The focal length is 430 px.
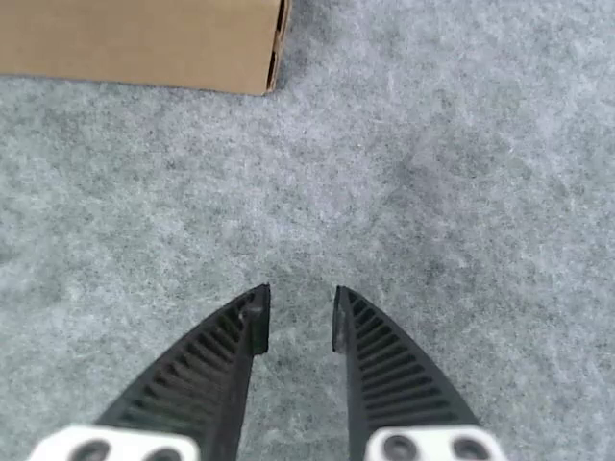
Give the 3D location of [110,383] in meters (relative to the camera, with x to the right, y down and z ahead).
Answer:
(-0.065, 0.048, 0.138)

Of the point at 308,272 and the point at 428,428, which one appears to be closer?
the point at 428,428

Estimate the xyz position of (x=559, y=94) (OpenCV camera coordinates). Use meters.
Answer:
(0.105, -0.059, 0.187)

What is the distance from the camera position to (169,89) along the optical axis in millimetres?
160

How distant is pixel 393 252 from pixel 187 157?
8.2cm

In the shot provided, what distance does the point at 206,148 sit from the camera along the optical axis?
0.516 feet

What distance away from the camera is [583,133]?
0.607 feet

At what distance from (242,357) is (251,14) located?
0.316 ft

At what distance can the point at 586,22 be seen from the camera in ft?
0.657

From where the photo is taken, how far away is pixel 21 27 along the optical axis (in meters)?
0.128

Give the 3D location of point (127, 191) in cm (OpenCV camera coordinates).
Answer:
(-6.5, -1.4, 15.0)

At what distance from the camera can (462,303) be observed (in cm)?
16.0

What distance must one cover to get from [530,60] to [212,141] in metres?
0.141

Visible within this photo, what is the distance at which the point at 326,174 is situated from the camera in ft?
0.530

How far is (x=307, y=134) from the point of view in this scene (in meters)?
0.164

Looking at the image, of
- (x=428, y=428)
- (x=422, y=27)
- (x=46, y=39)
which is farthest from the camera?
(x=422, y=27)

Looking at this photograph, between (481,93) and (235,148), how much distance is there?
104mm

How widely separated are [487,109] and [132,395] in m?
0.164

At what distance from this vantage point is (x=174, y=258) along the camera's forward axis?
5.80 inches

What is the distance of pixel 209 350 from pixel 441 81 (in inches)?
5.52

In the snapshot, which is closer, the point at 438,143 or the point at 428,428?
the point at 428,428

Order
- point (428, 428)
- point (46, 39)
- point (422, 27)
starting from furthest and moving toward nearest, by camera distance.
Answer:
point (422, 27)
point (46, 39)
point (428, 428)

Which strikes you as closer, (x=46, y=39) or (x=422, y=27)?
(x=46, y=39)
